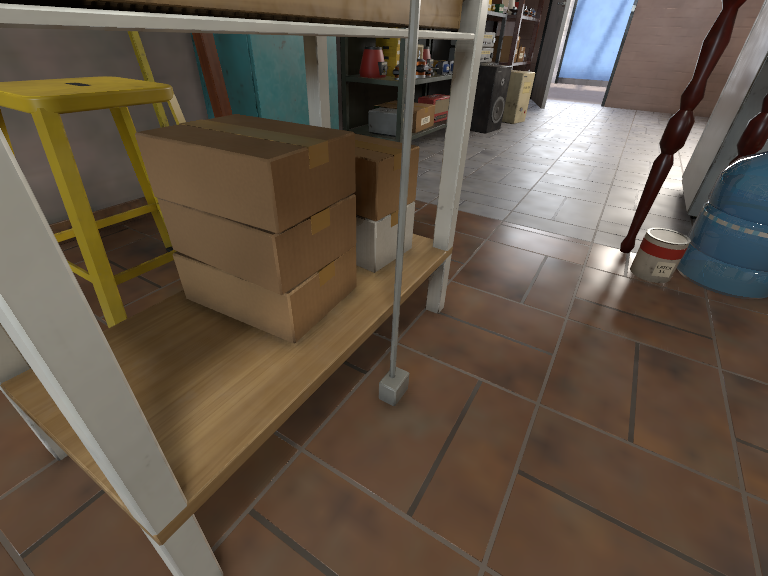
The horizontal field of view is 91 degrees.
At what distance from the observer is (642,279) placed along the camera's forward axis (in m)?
1.21

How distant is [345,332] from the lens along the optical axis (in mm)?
654

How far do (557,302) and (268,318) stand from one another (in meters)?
0.83

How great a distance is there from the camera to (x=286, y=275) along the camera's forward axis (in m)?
0.56

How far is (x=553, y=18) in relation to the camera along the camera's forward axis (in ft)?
13.32

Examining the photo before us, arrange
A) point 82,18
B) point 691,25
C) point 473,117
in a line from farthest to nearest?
point 691,25, point 473,117, point 82,18

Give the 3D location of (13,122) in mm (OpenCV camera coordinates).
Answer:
(-1072, -479, 1093)

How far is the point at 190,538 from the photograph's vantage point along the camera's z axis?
0.43 m

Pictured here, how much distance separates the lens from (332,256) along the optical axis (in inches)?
25.53

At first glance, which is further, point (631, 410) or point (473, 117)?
point (473, 117)

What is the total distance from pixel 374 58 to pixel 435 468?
2.17 m

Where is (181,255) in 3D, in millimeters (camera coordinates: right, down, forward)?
(-353, -57, 658)

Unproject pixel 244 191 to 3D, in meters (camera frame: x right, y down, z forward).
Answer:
(-0.185, -0.128, 0.502)

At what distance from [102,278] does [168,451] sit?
50.9 cm

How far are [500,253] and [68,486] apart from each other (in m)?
1.25

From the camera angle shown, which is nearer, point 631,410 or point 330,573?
point 330,573

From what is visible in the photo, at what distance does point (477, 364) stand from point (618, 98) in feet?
15.99

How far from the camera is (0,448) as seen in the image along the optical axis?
2.178 ft

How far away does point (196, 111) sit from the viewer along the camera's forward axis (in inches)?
60.62

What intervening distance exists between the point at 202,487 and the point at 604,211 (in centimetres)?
182.2

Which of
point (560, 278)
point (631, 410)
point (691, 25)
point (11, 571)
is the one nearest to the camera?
point (11, 571)

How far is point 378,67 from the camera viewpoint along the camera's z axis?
2.14m

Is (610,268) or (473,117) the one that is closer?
(610,268)
